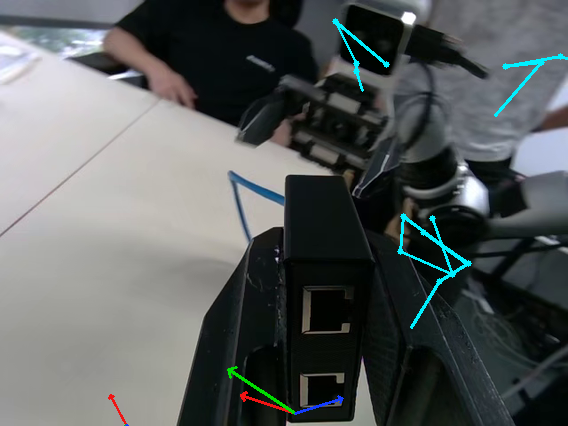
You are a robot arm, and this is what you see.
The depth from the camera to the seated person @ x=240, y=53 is 98 cm.
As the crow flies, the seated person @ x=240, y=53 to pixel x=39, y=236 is 84 cm.
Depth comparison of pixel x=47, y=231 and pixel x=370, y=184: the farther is pixel x=47, y=231.
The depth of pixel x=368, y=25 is 21 cm.
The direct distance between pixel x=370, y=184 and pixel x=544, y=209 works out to 26 cm.
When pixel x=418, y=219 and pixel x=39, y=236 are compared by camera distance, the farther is pixel x=418, y=219.
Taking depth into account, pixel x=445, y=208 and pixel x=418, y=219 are 3 cm apart.
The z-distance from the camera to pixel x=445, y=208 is 36 cm.
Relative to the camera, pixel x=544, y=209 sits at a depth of 34 cm.
